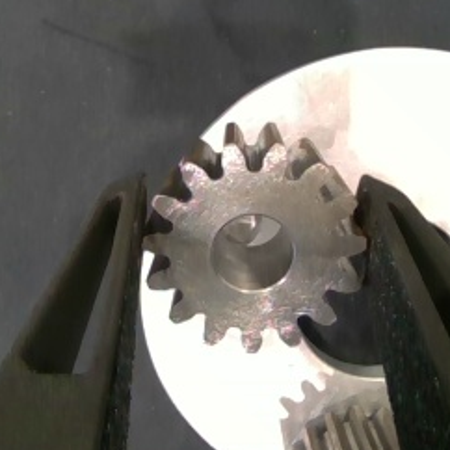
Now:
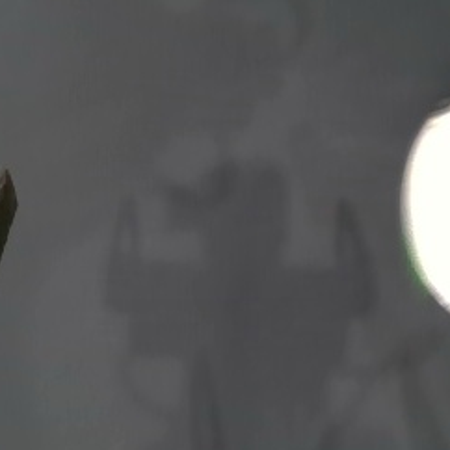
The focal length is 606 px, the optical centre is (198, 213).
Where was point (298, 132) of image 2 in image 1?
out of view
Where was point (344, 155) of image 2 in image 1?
[31, 315]
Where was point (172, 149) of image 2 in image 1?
out of view
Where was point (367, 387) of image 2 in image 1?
out of view
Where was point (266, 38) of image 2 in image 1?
out of view
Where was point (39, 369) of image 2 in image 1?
out of view
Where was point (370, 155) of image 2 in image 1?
hidden
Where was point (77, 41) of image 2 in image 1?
out of view
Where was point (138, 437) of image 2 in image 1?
out of view
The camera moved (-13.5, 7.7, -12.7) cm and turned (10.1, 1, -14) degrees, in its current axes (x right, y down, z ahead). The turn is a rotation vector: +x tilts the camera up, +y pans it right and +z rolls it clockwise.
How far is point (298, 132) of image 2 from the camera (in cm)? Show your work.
Same point in image 1: out of view, so can't triangulate
Estimated depth ≈ 29.9 cm
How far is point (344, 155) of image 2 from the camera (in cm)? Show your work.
Same point in image 1: (31, 315)
Lens distortion: small
Corrected for the turn = (31, 315) rotated by (-10.1, -1, 14) degrees = (-21, 381)
Shift in x = -21 - 344 = -365 px
Pixels from centre = -21 - 198 = -219 px
Depth = (focal length · move right - pixels from centre · move ahead) / shift = (606 · (-13.5) - (-219) · (-12.7)) / (-365) = (-8181 - 2781.3) / (-365) = -10962.3 / (-365) = 30.0 cm
